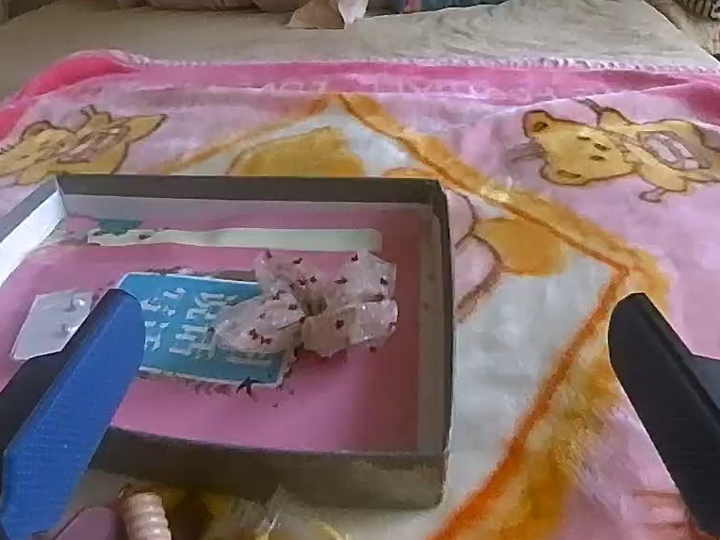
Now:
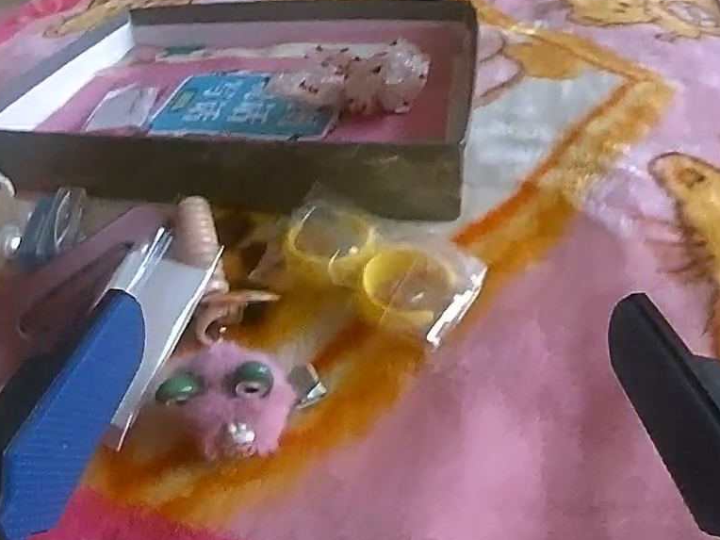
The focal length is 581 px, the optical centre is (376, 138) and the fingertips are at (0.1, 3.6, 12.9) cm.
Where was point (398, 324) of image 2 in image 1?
out of view
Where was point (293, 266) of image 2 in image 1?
out of view
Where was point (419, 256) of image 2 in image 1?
out of view
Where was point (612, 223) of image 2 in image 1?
[610, 504]
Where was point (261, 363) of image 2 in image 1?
out of view
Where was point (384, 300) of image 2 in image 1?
out of view
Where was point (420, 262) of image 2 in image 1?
out of view
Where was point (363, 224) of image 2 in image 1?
[336, 538]
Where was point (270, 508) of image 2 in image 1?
out of view
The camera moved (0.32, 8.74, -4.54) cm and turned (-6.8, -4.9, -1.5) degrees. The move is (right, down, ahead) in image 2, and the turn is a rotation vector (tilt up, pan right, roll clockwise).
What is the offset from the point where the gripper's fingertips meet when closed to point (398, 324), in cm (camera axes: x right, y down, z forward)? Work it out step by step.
Same point in image 1: out of view, so can't triangulate
Depth ≈ 19.4 cm
Right of the camera ≈ 0.8 cm
Down from the camera ≈ 6.5 cm
Offset = (right, down, depth) - fingertips = (0.8, 6.5, 19.4) - (0.1, 3.6, 12.9) = (0.7, 2.9, 6.5) cm
Between the fingers? no
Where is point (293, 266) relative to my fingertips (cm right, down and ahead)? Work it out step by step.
Same point in image 1: out of view, so can't triangulate
Depth ≈ 21.5 cm
Right of the camera ≈ -3.1 cm
Down from the camera ≈ 4.9 cm
Offset = (right, down, depth) - fingertips = (-3.1, 4.9, 21.5) - (0.1, 3.6, 12.9) = (-3.2, 1.3, 8.6) cm
Between the fingers? no
